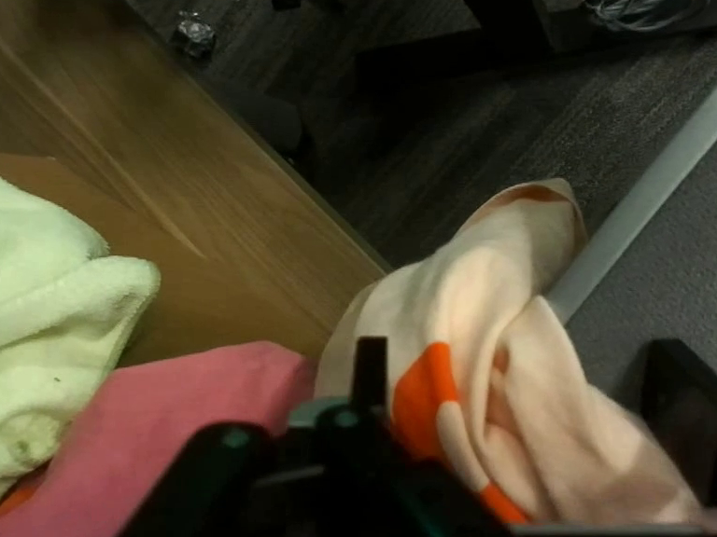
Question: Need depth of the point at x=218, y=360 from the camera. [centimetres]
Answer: 32.4 centimetres

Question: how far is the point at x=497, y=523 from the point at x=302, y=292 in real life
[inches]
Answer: 19.5 inches

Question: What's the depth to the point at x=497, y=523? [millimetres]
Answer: 87 millimetres

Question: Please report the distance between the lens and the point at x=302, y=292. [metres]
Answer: 0.577 metres

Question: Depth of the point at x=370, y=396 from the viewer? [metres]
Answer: 0.132 metres

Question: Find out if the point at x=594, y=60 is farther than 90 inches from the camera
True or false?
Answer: false

